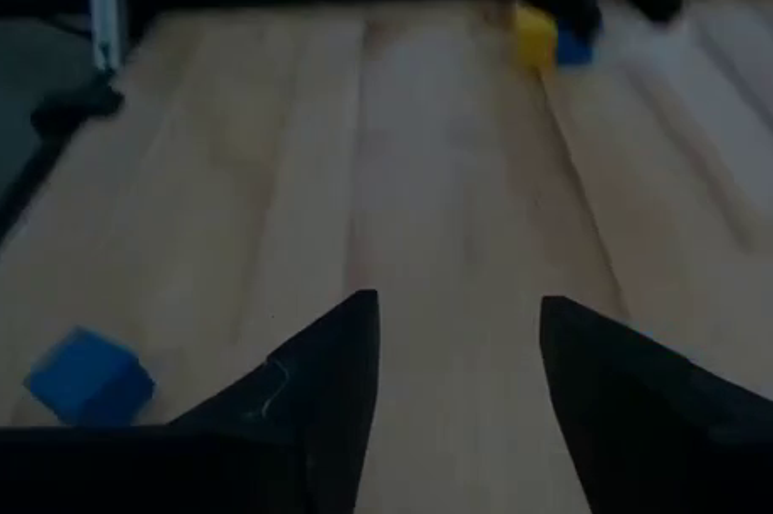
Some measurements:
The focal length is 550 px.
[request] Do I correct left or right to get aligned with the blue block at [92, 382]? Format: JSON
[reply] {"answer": "left"}
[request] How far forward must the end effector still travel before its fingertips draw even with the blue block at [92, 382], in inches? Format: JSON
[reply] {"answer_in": 3.3}
